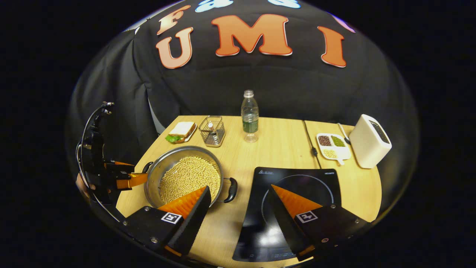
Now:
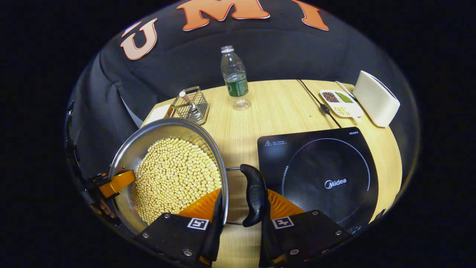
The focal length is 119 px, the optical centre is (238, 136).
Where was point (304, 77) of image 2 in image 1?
[309, 118]
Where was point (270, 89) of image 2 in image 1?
[276, 128]
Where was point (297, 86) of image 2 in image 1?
[299, 127]
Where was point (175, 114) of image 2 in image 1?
[197, 132]
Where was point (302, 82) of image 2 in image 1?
[305, 123]
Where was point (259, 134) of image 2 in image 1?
[258, 164]
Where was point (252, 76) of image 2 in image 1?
[265, 112]
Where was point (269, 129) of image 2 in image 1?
[266, 162]
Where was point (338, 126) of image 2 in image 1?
[319, 167]
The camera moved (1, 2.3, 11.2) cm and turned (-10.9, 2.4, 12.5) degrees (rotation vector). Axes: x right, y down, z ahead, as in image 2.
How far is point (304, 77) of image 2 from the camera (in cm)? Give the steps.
Match in image 1: (309, 118)
Lens distortion: too large to triangulate
Depth ~ 49.1 cm
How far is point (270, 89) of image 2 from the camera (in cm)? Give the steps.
Match in image 1: (276, 128)
Lens distortion: too large to triangulate
Depth ~ 42.6 cm
